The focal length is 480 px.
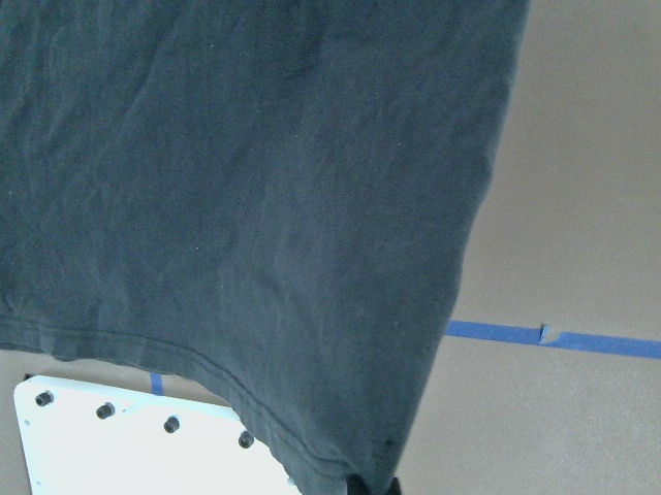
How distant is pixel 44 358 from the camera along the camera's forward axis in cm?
39.1

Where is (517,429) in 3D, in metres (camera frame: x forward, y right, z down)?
(0.284, 0.111, 0.109)

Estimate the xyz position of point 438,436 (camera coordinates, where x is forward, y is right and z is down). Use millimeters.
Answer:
(301, 67, 120)

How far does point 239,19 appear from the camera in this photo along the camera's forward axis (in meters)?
0.275

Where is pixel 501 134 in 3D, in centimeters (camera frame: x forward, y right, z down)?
(25.1, 8.9, -5.9)

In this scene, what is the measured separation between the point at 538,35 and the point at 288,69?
132 mm

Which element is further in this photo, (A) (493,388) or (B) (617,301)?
(A) (493,388)

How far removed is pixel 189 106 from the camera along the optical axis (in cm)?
29.8

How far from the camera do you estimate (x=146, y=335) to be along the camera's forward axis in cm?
33.5

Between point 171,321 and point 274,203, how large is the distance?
116 mm

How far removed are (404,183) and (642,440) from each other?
7.71 inches

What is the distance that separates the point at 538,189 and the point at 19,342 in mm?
394

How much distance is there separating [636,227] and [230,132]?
0.753ft

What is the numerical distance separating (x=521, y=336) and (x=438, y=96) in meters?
0.141

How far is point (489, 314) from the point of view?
274 millimetres

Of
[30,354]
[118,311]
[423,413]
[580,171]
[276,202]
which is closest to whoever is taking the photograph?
[580,171]

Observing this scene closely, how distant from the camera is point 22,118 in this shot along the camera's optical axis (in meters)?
0.338

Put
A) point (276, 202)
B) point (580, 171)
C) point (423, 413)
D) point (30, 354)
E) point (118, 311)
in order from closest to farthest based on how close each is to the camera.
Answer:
point (580, 171)
point (276, 202)
point (423, 413)
point (118, 311)
point (30, 354)

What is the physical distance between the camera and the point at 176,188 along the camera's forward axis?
0.310 m

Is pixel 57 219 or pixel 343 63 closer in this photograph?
pixel 343 63

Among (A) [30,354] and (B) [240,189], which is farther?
(A) [30,354]

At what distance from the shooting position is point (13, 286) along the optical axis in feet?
1.214

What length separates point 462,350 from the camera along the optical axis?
28.4 centimetres
